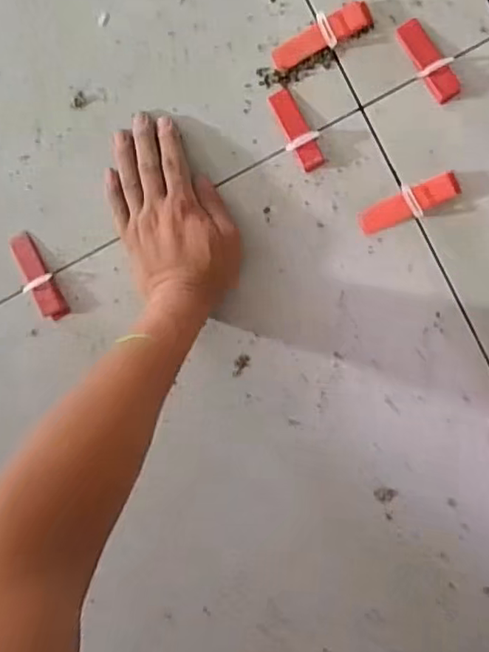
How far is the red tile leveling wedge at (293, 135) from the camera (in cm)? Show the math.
Endpoints: (271, 93), (320, 167)
Physical size ≈ 7.6 cm
Size in pixels = √((320 − 271)² + (167 − 93)²) = 89 px
Focal length ≈ 590 px
Depth = focal length × physical size ÷ size in pixels = 590 × 7.6 ÷ 89 = 50.4 cm
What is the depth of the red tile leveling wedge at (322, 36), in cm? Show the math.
Endpoints: (272, 60), (369, 10)
Physical size ≈ 9.2 cm
Size in pixels = √((369 − 272)² + (60 − 10)²) = 109 px
Depth = focal length × physical size ÷ size in pixels = 590 × 9.2 ÷ 109 = 49.8 cm
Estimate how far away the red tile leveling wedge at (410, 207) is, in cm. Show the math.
Endpoints: (359, 224), (459, 185)
Physical size ≈ 9.3 cm
Size in pixels = √((459 − 359)² + (224 − 185)²) = 107 px
Depth = focal length × physical size ÷ size in pixels = 590 × 9.3 ÷ 107 = 51.3 cm
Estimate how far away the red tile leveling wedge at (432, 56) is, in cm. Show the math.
Endpoints: (405, 22), (453, 99)
Physical size ≈ 7.6 cm
Size in pixels = √((453 − 405)² + (99 − 22)²) = 91 px
Depth = focal length × physical size ÷ size in pixels = 590 × 7.6 ÷ 91 = 49.3 cm
